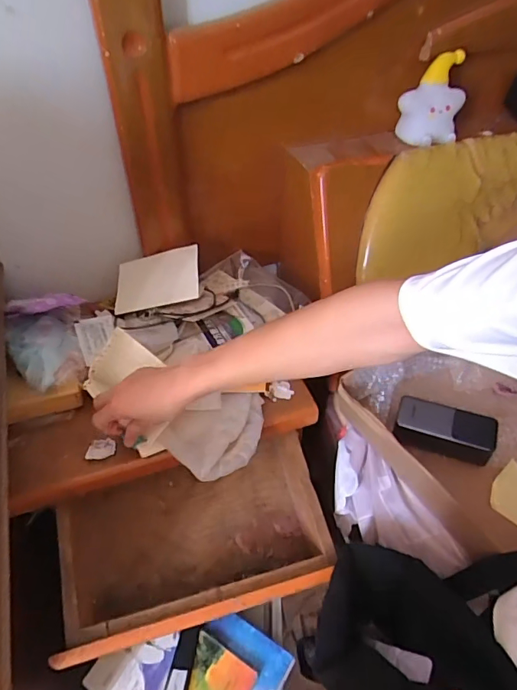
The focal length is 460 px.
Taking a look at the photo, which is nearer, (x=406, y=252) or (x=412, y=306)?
(x=412, y=306)

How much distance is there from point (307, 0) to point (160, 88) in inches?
8.79

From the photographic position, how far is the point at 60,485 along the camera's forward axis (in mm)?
571

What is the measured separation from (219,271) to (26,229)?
325mm

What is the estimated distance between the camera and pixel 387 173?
0.688m

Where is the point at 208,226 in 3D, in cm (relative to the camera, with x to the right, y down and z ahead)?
(-9.0, -21.3, 82.8)

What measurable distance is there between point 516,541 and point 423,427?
0.174 meters

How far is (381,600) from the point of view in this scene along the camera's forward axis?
1.727ft

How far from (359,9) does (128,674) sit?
39.63 inches

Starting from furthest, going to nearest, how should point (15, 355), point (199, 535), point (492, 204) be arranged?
point (492, 204) → point (199, 535) → point (15, 355)

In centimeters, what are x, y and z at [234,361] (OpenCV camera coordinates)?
(-2.4, 1.7, 46.7)

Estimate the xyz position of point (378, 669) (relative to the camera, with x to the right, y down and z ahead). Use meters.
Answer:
(0.116, 0.313, 0.446)

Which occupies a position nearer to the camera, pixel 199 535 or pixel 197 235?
pixel 199 535

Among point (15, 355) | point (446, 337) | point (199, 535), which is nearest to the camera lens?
point (446, 337)

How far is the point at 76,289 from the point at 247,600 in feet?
1.833

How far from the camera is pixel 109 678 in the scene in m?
0.670

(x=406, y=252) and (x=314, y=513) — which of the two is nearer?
(x=314, y=513)

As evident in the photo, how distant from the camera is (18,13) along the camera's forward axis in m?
0.523

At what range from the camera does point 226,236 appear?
851mm

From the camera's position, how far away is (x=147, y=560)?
67.3cm

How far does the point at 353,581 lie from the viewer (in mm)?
544

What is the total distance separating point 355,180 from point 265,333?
36.0 cm

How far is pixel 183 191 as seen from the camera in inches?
30.49
